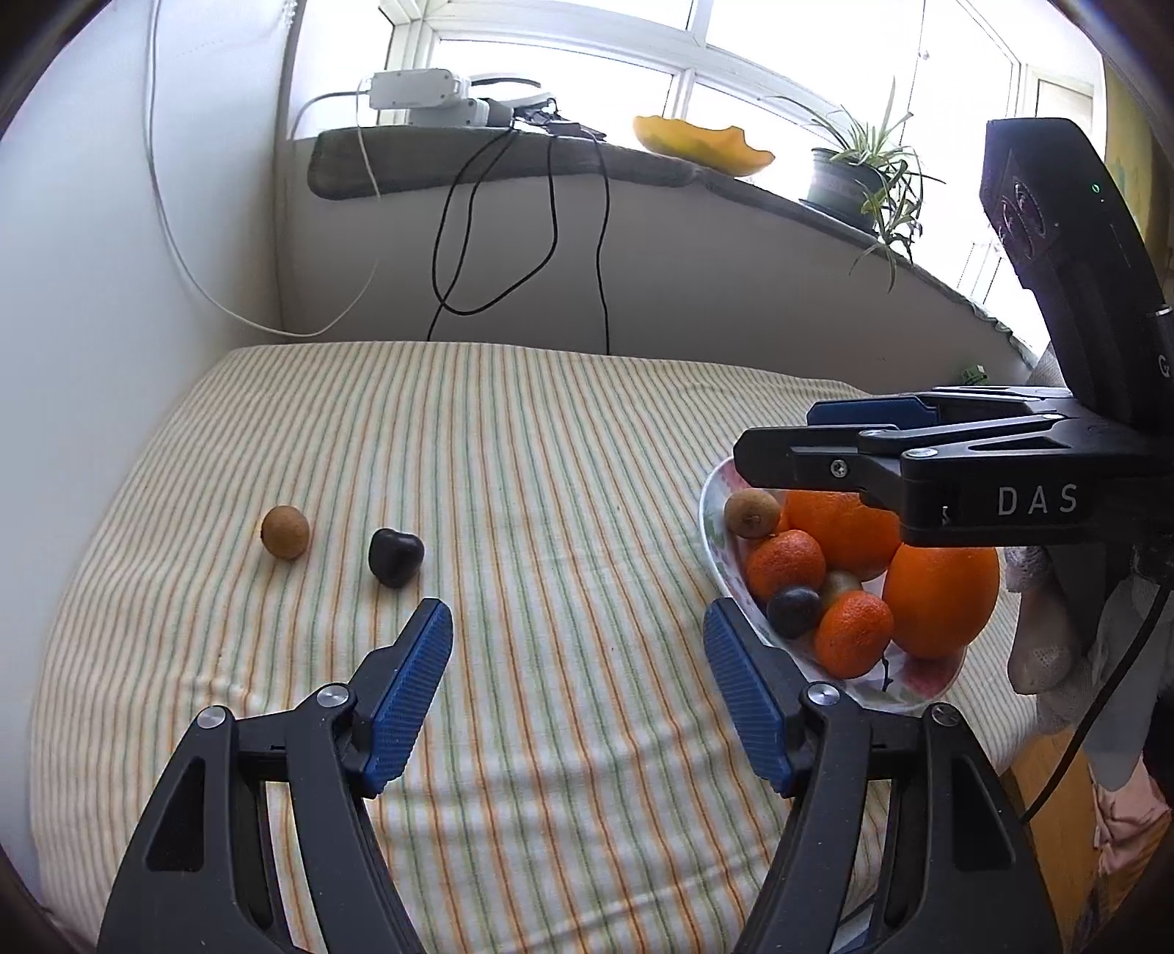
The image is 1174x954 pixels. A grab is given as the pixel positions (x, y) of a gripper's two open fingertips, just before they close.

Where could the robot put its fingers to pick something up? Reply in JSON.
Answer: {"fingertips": [[248, 561], [330, 522]]}

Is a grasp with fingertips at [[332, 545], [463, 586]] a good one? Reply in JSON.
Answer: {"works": true}

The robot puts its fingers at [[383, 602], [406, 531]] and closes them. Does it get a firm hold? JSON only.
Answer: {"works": true}

